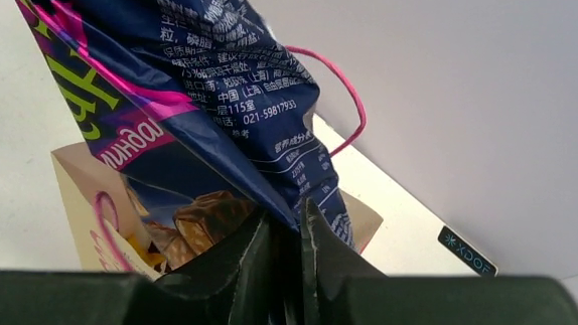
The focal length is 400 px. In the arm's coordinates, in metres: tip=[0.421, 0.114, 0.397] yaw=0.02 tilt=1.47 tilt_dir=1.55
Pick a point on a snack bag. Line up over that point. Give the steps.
Snack bag: at (180, 88)
Spot straight below the gripper: (288, 207)
Error right in the image ≈ -0.045 m
Error up in the image ≈ 0.011 m
Image right, in the arm's axes = (cos(yaw), sin(yaw)) = (cos(0.02), sin(0.02)) = (1.000, 0.020)
Image up, in the arm's axes = (-sin(yaw), cos(yaw)) = (-0.020, 1.000)
Move = error right × image right + error up × image up = -0.045 × (1.000, 0.020) + 0.011 × (-0.020, 1.000) = (-0.045, 0.010) m
New position = tip + move = (0.421, 0.114) + (-0.045, 0.010) = (0.376, 0.124) m
Distance to move = √((-0.045)² + 0.010²) = 0.046 m
Already lined up (within 0.02 m)? 0.046 ≥ 0.02, so no
